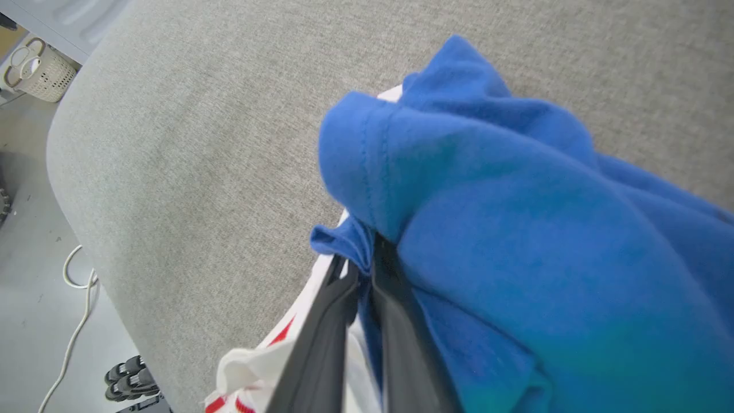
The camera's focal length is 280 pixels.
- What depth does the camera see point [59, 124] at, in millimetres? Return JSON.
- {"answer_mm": 251}
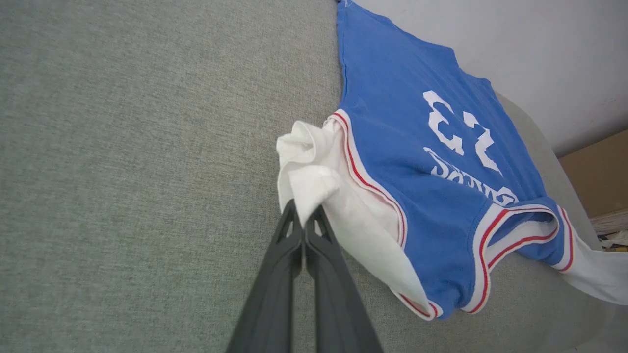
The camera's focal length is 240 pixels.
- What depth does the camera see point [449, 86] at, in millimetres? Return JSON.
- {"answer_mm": 329}
